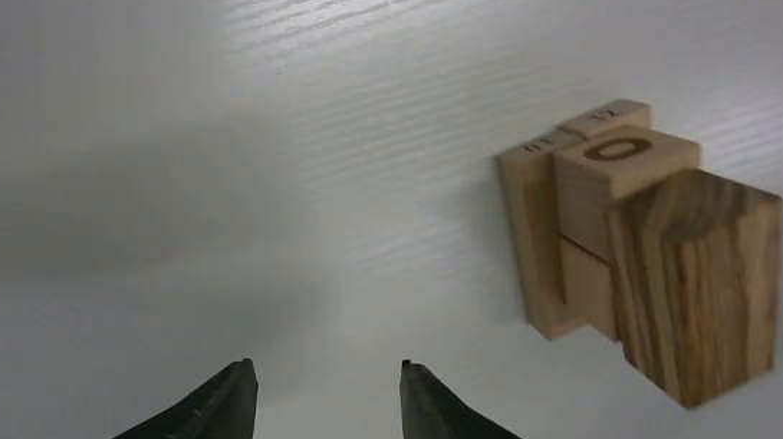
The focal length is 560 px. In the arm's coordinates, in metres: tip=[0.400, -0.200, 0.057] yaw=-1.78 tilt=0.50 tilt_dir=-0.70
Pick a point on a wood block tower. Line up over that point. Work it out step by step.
Wood block tower: at (647, 247)
Where the gripper would land: (291, 296)
Offset right in the image ≈ 0.087 m
Offset up in the image ≈ 0.030 m
Image right, in the arm's axes = (cos(yaw), sin(yaw)) = (cos(-1.78), sin(-1.78)) = (-0.208, -0.978)
Image up, in the arm's axes = (-sin(yaw), cos(yaw)) = (0.978, -0.208)
Move = offset right · image right + offset up · image up = 0.087 · (-0.208, -0.978) + 0.030 · (0.978, -0.208) = (0.011, -0.091) m
New position = tip + move = (0.400, -0.200) + (0.011, -0.091) = (0.411, -0.291) m
Length of the move = √(0.011² + (-0.091)²) = 0.092 m
Lined up to begin with (within 0.02 m)? 0.092 ≥ 0.02, so no
